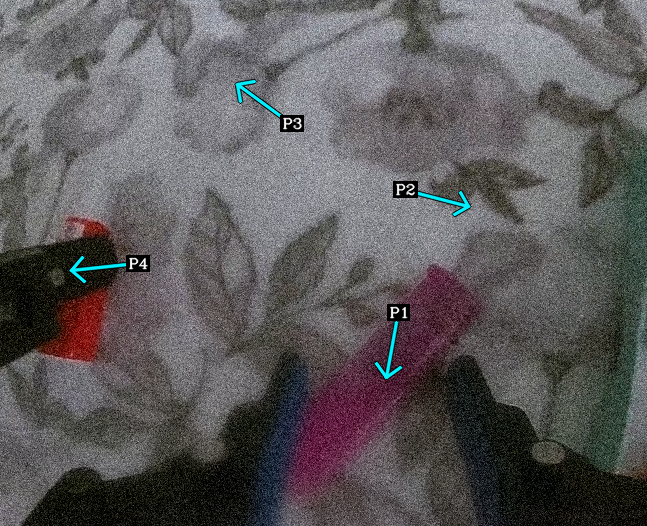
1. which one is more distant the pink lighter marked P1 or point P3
point P3
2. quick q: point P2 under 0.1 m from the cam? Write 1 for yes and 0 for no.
0
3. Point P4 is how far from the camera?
0.126 m
